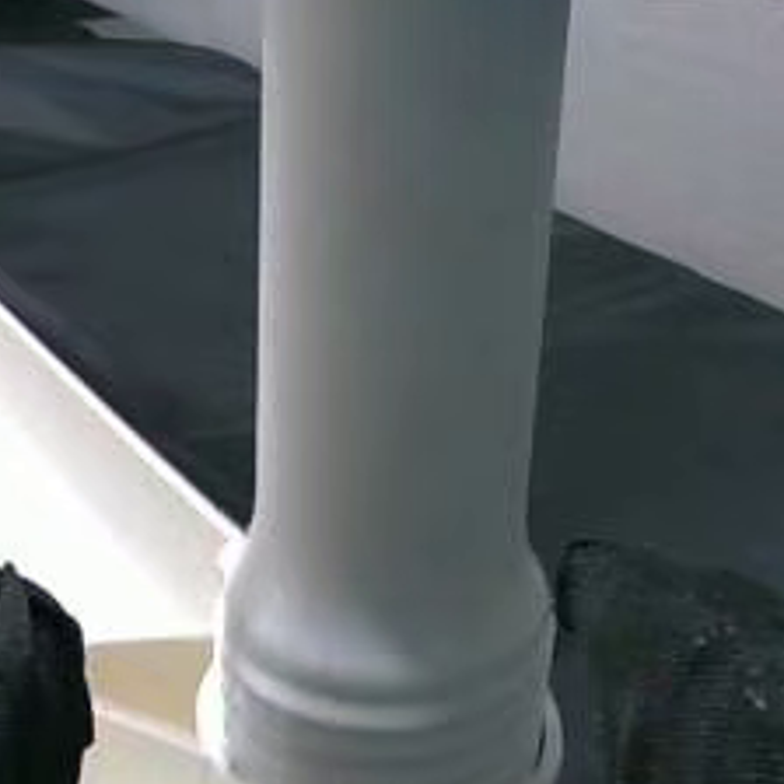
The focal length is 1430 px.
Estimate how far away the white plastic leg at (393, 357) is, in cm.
17.8
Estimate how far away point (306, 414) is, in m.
0.177
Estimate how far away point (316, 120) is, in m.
0.161
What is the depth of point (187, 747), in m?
0.209
